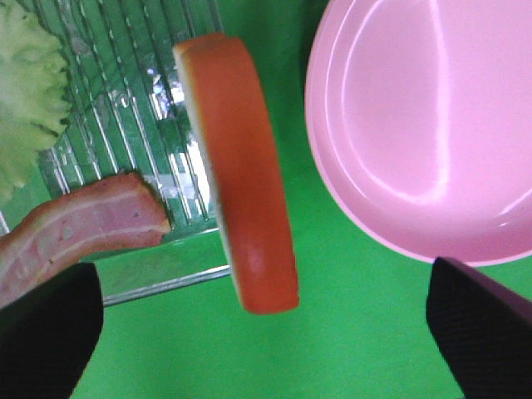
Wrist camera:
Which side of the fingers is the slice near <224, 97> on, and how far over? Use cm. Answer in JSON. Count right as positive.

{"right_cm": -1}

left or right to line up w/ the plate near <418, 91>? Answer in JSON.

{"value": "right"}

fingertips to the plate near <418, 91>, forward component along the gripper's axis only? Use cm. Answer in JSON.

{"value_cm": 14}

